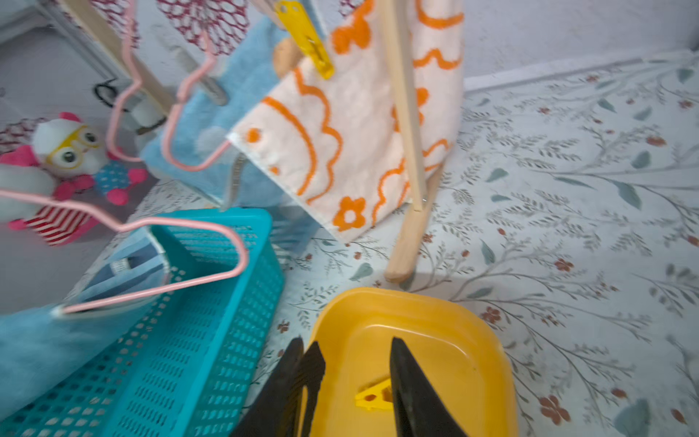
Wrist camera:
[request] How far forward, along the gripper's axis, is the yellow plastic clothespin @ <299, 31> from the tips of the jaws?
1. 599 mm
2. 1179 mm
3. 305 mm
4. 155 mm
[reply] 4
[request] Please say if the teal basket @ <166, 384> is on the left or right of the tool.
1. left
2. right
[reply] 1
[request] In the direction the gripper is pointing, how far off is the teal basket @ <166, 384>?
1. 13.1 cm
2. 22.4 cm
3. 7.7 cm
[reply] 1
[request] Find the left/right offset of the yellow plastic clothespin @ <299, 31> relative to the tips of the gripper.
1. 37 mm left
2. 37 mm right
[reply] 1
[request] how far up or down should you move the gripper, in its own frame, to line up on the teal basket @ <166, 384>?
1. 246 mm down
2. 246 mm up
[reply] 1
